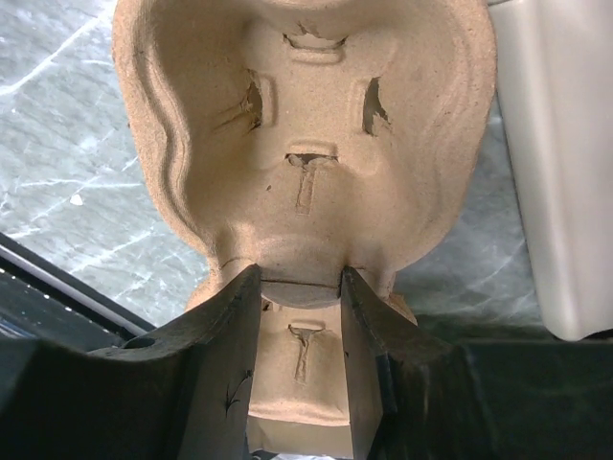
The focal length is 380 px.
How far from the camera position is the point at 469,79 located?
9.7 centimetres

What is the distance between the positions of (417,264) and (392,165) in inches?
6.07

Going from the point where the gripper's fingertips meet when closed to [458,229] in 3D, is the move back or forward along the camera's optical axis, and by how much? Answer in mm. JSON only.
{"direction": "forward", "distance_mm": 112}

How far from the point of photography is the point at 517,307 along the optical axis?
0.289 m

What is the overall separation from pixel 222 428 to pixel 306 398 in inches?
4.77

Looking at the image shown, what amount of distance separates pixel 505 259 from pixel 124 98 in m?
0.258

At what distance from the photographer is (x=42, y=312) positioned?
33.9 cm

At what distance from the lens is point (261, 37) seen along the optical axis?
131 mm

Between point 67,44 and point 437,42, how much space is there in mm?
231

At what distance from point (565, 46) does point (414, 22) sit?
0.122 m

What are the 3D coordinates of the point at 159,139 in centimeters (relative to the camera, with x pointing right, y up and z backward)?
(-4.7, 2.7, -11.5)

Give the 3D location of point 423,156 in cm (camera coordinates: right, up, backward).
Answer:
(3.3, 2.1, -11.3)

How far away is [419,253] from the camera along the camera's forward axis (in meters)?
0.131

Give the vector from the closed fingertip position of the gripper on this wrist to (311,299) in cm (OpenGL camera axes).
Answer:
(0.5, -0.9, 0.3)

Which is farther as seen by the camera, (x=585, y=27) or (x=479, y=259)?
(x=479, y=259)

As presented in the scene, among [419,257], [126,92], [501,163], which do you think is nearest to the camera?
[126,92]

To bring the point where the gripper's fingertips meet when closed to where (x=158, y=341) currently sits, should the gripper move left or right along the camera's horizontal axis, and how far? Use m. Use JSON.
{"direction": "left", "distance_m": 0.026}

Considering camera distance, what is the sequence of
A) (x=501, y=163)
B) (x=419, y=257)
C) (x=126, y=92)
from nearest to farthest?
(x=126, y=92), (x=419, y=257), (x=501, y=163)

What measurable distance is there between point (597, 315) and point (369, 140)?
0.223 metres

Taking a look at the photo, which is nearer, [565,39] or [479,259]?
[565,39]

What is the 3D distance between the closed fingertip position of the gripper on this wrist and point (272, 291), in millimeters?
13

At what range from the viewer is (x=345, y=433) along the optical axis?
1.035ft

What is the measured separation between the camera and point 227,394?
3.55 inches

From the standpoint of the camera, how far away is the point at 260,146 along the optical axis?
0.510ft

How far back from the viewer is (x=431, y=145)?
0.109 metres

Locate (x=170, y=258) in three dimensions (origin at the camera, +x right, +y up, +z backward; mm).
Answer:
(-113, -24, -298)
